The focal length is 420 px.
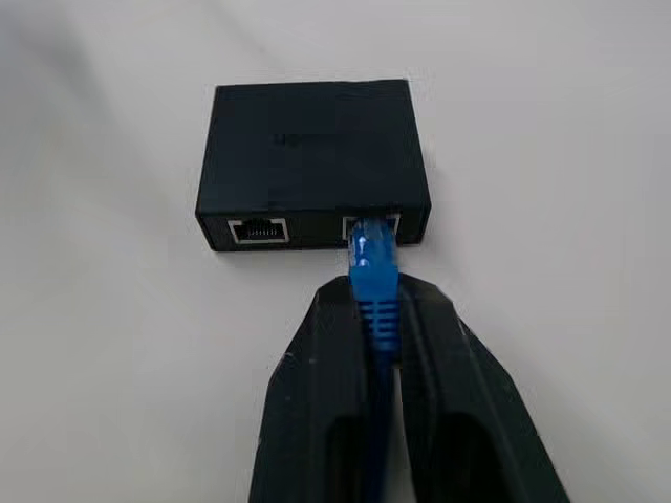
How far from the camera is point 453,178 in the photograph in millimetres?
121

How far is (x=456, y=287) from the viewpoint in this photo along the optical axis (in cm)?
10.4

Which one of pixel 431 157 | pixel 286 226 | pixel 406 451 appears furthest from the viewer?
pixel 431 157

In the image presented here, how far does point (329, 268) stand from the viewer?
105 mm

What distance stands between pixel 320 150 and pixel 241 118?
0.02 m

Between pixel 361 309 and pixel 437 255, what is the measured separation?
1.26 inches

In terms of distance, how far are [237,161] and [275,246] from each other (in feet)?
0.08

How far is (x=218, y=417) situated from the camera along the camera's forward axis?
85mm

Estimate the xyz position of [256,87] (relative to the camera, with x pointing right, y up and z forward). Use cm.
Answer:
(-2.0, 4.4, 11.1)

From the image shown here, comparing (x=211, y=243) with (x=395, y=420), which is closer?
(x=395, y=420)

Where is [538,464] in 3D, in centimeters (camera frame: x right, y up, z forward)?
(2.8, -2.9, 5.5)

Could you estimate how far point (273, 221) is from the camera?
97 millimetres

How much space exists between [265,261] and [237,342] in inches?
0.88

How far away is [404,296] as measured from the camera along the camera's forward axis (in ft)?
0.28

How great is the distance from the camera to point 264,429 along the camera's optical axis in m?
0.06

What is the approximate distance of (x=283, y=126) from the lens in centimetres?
10.4

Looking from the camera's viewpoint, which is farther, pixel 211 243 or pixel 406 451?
pixel 211 243

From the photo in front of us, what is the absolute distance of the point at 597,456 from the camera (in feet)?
0.28

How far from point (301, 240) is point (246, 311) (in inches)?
0.86

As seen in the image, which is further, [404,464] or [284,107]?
[284,107]

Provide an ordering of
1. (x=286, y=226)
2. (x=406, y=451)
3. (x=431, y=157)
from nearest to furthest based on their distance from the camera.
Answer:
(x=406, y=451), (x=286, y=226), (x=431, y=157)

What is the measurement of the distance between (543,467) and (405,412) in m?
0.02

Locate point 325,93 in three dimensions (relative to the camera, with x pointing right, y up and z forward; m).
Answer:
(-0.001, 0.042, 0.110)
